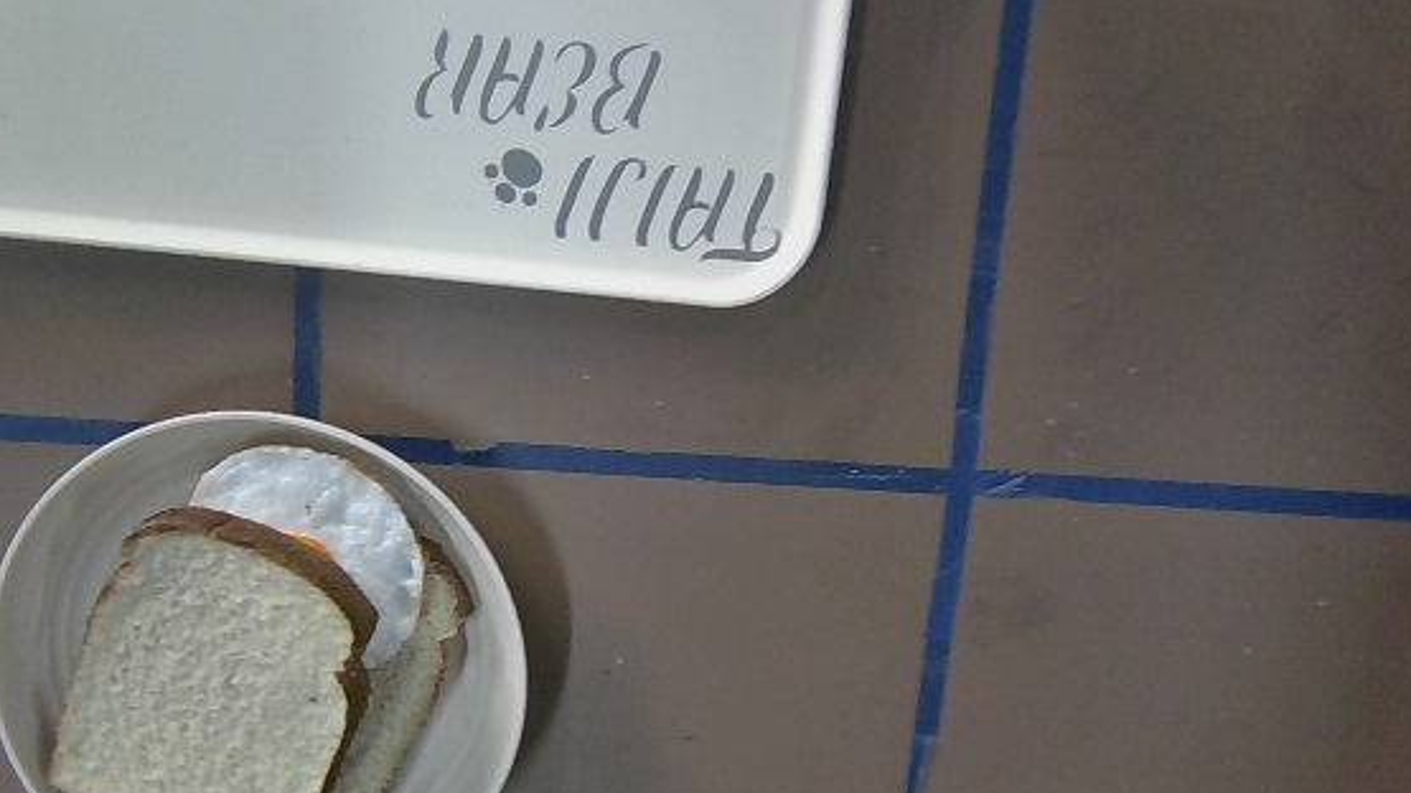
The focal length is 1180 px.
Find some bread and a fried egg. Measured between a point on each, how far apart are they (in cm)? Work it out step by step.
Bread: at (219, 692), depth ≈ 41.9 cm
Fried egg: at (313, 496), depth ≈ 42.1 cm
Gap in the image plane ≈ 7.7 cm
Depth gap = 42.1 - 41.9 = 0.2 cm
Distance = √(gap in the image plane² + depth gap²) = √(7.7² + 0.2²) = 7.7 cm
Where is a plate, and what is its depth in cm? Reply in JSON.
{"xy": [59, 560], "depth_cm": 43.5}
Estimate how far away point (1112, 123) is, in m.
0.412
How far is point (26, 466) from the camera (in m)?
0.446
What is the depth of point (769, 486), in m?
0.440
